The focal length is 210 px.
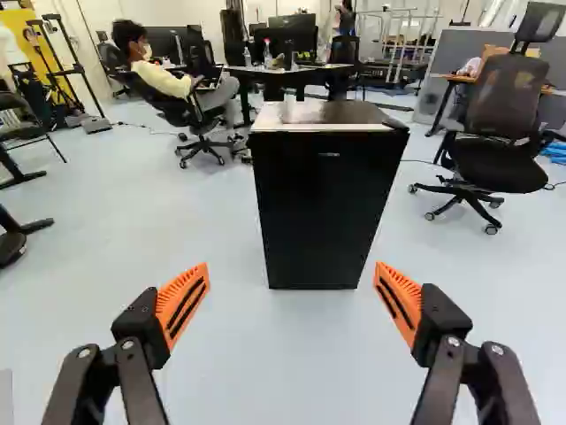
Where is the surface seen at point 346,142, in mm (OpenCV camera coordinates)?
(160, -235, 622)

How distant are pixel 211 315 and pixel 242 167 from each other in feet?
5.284

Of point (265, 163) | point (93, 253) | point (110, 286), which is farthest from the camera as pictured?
point (93, 253)

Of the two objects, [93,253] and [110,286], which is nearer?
[110,286]

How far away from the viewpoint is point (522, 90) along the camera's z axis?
1.223m

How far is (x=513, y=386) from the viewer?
0.084m

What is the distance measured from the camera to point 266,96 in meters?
3.561

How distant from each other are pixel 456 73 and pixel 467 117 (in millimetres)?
1845

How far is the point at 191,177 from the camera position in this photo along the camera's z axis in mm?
2091

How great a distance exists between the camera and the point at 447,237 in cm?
138.6

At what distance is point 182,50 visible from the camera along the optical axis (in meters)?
2.857

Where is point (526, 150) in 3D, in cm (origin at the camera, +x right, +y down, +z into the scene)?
(153.9, -47.2, 133.7)

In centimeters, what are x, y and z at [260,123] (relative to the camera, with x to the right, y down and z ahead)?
(-10.1, -31.4, 67.4)

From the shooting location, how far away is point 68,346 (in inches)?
35.34

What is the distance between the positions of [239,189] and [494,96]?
1909 mm

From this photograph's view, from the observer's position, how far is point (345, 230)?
2.758 ft

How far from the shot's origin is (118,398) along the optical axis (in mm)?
756

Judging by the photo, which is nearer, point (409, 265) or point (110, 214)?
point (409, 265)

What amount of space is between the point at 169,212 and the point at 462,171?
2.054 metres

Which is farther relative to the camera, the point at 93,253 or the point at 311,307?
the point at 93,253

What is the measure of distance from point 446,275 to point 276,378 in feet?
3.350

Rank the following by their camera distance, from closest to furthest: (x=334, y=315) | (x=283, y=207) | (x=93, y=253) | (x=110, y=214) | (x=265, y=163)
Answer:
(x=265, y=163) → (x=283, y=207) → (x=334, y=315) → (x=93, y=253) → (x=110, y=214)

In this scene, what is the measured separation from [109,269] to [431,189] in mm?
2274
